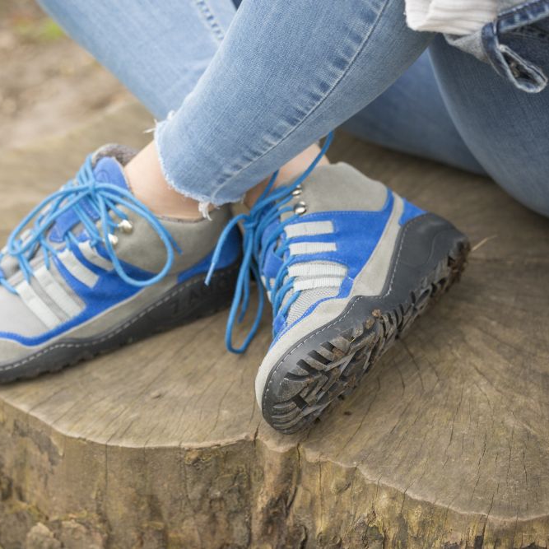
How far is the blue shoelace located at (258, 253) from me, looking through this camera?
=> 89.7 cm
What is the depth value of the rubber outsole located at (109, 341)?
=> 90.5 cm
